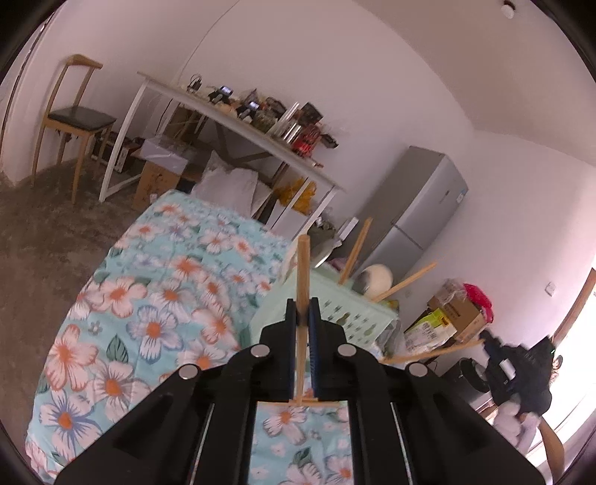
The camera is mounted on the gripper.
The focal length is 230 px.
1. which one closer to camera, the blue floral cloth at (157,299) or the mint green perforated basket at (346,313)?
blue floral cloth
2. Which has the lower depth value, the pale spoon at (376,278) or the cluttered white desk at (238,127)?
pale spoon
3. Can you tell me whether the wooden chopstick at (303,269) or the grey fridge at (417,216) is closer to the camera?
wooden chopstick
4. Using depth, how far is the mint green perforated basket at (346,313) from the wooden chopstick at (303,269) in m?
0.19
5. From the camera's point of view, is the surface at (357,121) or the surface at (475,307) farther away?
surface at (357,121)
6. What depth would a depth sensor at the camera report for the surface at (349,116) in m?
1.99
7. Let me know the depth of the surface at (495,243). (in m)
1.56
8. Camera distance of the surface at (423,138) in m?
2.19
